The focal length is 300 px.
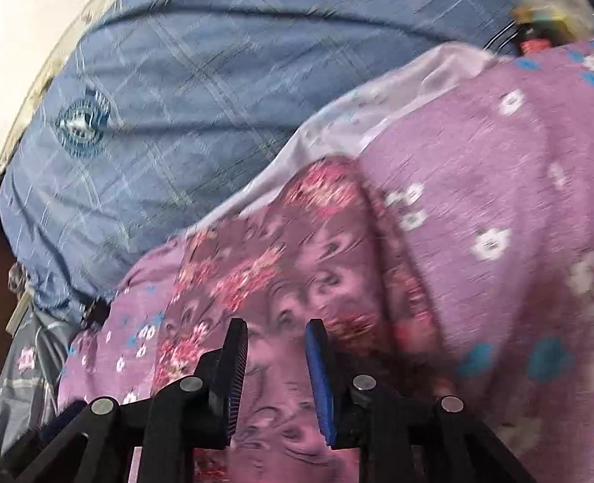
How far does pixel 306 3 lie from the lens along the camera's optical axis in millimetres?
284

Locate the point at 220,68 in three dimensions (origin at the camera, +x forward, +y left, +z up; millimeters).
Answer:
(339, 97, 232)

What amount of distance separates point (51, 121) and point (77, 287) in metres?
0.373

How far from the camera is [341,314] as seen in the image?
0.158 meters

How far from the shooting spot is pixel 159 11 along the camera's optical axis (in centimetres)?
30.2

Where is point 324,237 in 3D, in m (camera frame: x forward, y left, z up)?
(0.212, -0.020, 0.003)

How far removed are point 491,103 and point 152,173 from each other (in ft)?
1.486

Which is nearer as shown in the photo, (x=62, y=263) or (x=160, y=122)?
(x=160, y=122)

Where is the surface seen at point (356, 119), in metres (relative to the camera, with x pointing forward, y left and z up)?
(0.322, -0.072, 0.143)

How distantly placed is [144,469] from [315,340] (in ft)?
0.245

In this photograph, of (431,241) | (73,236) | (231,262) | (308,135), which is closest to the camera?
(431,241)

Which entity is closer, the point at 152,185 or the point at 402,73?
the point at 402,73

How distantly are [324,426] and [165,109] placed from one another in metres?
0.432

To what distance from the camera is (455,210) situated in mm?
192

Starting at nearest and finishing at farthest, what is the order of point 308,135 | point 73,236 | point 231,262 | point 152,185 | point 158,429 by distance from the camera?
point 158,429, point 231,262, point 308,135, point 152,185, point 73,236

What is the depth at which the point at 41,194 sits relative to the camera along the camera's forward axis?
46.3 centimetres

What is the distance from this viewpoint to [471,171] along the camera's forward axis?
0.639 feet

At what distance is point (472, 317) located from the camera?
0.142 meters

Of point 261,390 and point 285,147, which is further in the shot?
point 285,147

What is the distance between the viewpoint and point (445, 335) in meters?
0.146

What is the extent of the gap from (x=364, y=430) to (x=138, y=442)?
6.2 centimetres

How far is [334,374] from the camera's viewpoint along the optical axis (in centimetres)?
8.4

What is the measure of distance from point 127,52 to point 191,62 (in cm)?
12.4
